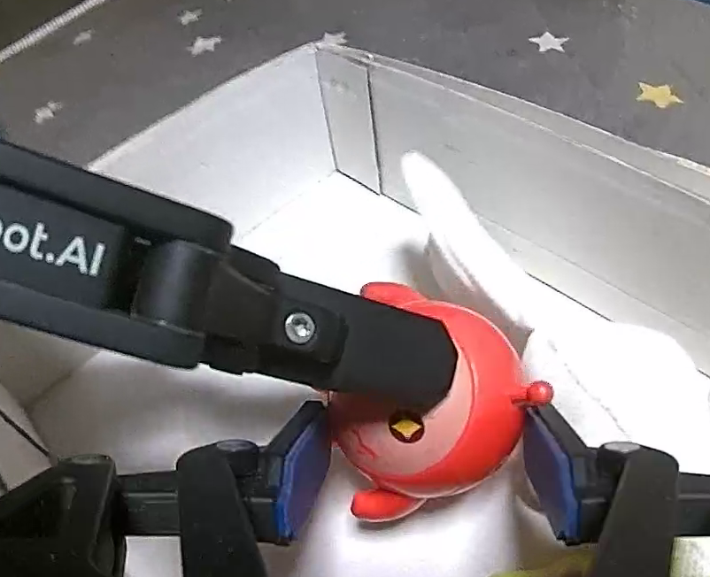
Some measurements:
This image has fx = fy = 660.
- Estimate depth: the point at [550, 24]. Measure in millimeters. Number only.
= 386
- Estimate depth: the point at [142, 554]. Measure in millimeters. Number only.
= 192
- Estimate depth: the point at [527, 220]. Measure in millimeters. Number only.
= 225
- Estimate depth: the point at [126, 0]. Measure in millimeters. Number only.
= 564
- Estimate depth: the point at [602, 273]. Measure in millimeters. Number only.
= 211
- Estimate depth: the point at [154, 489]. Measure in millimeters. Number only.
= 91
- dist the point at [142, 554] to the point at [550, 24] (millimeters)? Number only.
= 374
